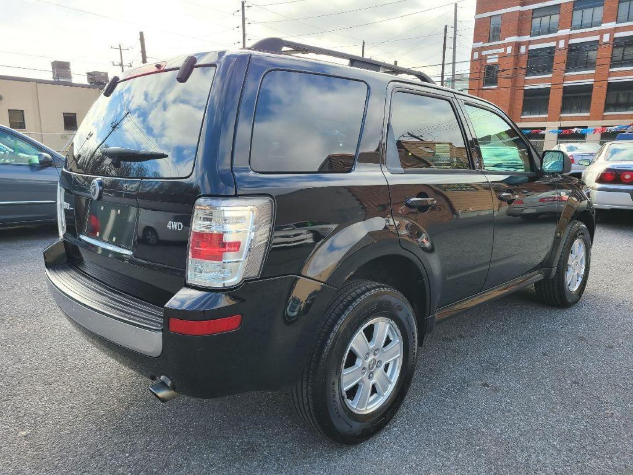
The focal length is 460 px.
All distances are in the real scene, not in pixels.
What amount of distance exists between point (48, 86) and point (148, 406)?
3682cm

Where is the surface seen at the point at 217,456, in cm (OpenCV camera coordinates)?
(-47, 105, 218)

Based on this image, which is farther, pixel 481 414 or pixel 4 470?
pixel 481 414

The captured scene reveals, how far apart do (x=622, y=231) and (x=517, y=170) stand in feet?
20.1

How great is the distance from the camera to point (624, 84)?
38.5 m

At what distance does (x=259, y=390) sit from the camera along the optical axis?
1.98 meters

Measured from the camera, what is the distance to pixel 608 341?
3.55 meters

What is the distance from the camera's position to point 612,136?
1537 inches

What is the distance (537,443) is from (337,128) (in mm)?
1869

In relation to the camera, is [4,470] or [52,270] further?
[52,270]

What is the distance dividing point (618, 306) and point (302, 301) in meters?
3.78

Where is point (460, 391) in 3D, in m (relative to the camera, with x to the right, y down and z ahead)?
(0.88, 0.94, 2.79)

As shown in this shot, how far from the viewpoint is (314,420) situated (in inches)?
83.2

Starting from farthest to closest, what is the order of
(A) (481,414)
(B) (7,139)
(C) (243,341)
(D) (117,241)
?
(B) (7,139), (A) (481,414), (D) (117,241), (C) (243,341)

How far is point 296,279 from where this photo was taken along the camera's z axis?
191 cm

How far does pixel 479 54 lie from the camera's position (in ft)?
148

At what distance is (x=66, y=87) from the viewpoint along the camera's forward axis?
3325 centimetres

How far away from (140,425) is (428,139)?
2300mm

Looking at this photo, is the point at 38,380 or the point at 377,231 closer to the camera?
the point at 377,231

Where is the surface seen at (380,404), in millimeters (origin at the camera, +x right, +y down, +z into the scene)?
(333, 864, 2361)

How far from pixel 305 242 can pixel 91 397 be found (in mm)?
1715

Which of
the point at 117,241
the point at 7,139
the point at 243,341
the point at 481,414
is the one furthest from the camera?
the point at 7,139

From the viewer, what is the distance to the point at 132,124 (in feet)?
7.30
